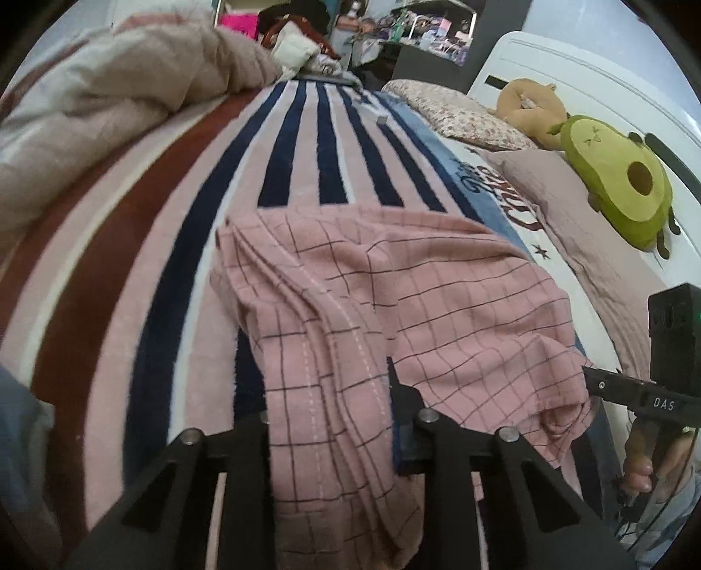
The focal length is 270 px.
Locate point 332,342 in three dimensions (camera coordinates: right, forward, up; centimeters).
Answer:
(-0.6, 9.6, -1.7)

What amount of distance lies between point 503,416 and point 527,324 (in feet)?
0.251

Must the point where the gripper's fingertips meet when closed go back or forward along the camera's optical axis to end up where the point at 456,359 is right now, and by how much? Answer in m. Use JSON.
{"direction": "forward", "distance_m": 0.026}

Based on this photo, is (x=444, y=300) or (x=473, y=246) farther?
(x=473, y=246)

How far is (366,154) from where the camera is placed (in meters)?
0.396

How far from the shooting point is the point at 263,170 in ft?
0.982

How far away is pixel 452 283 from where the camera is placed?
181mm

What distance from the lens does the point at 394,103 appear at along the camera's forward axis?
75.1 cm

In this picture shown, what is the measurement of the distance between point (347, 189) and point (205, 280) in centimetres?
20.6

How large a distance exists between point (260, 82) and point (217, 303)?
0.768 metres

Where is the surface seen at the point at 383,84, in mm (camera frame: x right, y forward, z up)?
(190, 1114, 1137)

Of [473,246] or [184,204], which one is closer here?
[473,246]

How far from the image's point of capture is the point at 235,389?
0.460 feet

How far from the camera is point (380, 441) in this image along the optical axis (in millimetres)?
76

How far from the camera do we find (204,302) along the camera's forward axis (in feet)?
0.559

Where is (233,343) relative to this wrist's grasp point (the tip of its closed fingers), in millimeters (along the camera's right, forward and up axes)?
(-73, 27, 4)

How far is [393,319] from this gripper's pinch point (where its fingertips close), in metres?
0.046

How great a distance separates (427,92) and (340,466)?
1.138 meters

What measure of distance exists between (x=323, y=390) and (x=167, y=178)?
12.69 inches

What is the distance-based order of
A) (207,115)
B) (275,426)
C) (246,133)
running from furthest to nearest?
(207,115) → (246,133) → (275,426)

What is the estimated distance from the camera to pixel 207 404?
130 mm

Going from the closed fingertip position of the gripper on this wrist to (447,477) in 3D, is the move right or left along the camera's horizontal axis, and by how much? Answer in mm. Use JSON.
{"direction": "right", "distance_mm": 26}

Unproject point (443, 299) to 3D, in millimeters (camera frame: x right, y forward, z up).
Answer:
(65, 176, -3)

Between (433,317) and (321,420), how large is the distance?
0.112 meters

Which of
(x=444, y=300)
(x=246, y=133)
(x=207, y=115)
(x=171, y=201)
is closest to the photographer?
(x=444, y=300)

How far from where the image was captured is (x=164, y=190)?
237 millimetres

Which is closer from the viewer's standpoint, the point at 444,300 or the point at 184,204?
the point at 444,300
